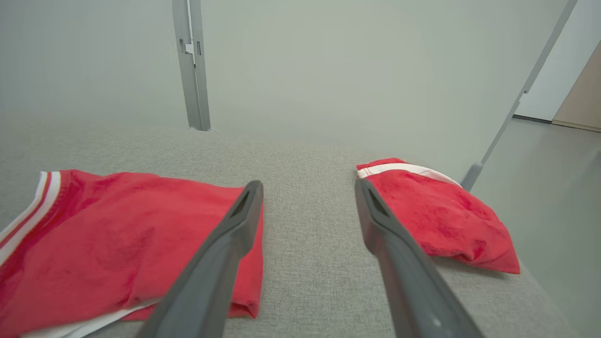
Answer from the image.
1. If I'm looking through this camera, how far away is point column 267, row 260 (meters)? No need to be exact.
0.23 meters
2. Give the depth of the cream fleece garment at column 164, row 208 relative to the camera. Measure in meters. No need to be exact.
The camera can't see the cream fleece garment from here.
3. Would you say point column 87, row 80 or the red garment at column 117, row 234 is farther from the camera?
Point column 87, row 80
